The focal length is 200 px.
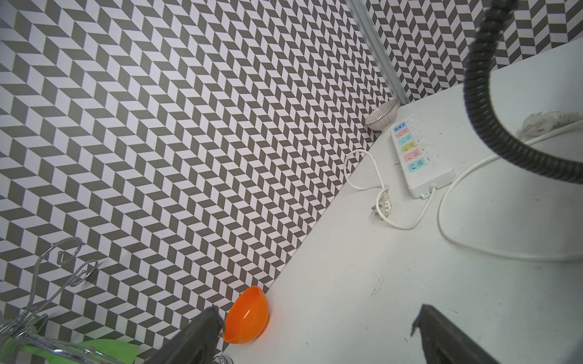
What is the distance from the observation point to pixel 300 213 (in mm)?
611

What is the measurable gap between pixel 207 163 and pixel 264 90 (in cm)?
23.1

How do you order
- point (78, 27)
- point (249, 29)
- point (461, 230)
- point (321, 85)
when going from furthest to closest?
1. point (321, 85)
2. point (249, 29)
3. point (78, 27)
4. point (461, 230)

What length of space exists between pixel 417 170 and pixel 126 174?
1.909 ft

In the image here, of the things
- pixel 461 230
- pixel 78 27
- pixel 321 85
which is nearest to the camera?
pixel 461 230

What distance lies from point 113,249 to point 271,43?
573 mm

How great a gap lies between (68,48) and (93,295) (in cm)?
42.0

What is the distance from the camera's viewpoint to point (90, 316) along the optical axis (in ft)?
1.278

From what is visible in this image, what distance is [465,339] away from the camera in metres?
0.069

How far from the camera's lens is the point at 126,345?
40.2 cm

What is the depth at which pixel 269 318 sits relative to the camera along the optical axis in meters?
0.450

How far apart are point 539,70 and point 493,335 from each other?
1.625ft

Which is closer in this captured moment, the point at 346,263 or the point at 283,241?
the point at 346,263

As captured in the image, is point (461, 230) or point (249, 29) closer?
point (461, 230)

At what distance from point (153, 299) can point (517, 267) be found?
2.038ft

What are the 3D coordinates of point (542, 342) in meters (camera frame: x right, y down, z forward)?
(0.217, 0.129, 0.183)

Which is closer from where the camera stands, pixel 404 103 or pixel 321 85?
pixel 321 85

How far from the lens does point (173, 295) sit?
458 millimetres

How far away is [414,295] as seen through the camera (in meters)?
0.283

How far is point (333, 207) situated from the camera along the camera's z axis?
1.873 feet

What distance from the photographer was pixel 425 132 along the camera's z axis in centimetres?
51.4

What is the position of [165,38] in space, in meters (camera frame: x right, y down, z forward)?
(-0.287, -0.296, 0.420)

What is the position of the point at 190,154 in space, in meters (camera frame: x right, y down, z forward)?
(-0.256, -0.076, 0.458)
